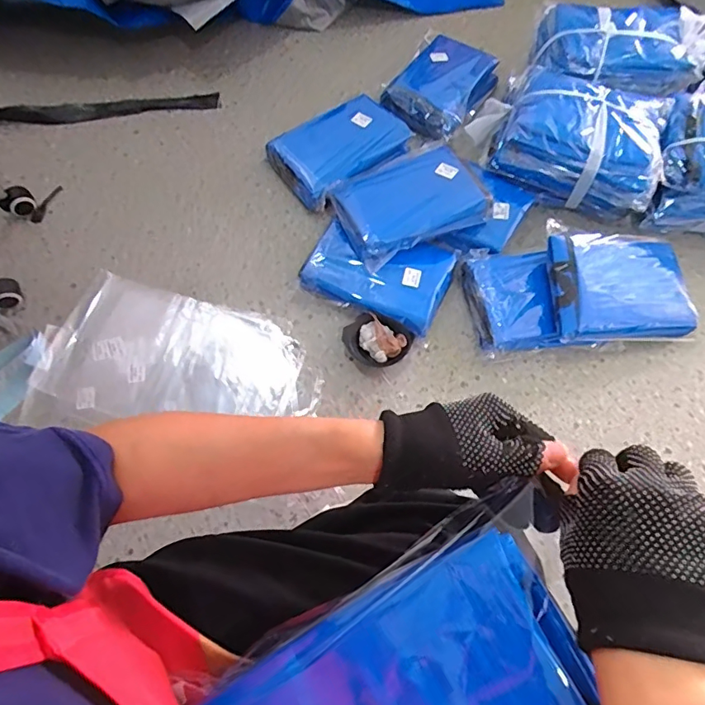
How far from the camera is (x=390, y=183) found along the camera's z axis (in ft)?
3.221

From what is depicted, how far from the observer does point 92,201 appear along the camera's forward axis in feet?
3.452

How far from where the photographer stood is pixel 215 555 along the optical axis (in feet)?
1.464

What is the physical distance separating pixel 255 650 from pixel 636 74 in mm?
1250

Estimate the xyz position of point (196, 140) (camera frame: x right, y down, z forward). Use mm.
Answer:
(-362, -493, 1140)

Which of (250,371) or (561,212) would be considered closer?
(250,371)

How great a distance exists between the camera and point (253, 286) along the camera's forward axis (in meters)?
0.985

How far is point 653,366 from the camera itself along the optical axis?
955 mm

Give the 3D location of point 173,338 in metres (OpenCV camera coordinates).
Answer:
(-0.339, -0.026, 0.930)

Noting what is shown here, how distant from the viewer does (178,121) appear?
1154 millimetres

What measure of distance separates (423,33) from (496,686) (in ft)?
4.660

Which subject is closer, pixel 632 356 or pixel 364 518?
pixel 364 518

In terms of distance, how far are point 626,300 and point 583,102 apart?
1.345 feet

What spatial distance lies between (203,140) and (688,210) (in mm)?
1061

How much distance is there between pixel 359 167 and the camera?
1.022m

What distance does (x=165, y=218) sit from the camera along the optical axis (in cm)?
103.7

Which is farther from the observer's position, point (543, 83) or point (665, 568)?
point (543, 83)

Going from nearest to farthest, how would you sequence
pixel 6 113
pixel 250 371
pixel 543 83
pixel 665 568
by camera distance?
pixel 665 568
pixel 250 371
pixel 543 83
pixel 6 113

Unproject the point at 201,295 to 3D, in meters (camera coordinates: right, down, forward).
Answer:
(-0.302, -0.113, 0.980)

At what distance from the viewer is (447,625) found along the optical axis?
290mm

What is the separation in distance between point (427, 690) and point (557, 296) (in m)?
0.773

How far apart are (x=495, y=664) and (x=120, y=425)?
0.926 feet

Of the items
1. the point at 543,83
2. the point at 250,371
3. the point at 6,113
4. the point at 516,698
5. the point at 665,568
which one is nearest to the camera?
the point at 665,568
